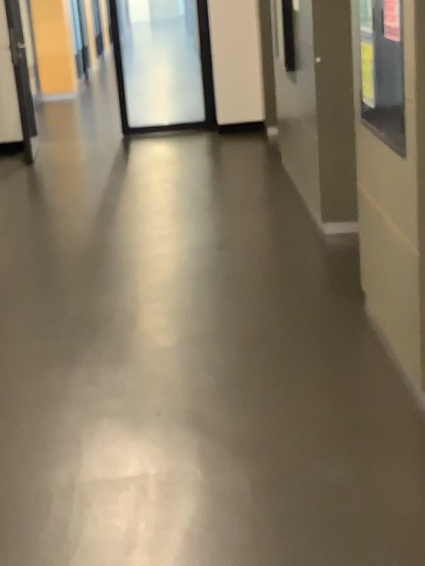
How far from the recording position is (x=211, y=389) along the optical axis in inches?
137

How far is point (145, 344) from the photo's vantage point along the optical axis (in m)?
3.93

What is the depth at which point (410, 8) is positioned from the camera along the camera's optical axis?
278 cm

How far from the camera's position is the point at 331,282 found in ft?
14.8

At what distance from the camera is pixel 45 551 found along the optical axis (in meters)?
2.62

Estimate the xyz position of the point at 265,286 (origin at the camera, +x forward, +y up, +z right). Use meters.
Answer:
(4.50, -0.01, 0.26)

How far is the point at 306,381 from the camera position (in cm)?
350

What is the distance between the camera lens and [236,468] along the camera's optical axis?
2.97 m

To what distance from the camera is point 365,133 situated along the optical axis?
3.66 meters

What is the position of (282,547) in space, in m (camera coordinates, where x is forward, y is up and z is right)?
(2.58, -0.72, 0.19)

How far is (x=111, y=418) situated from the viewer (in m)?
3.32
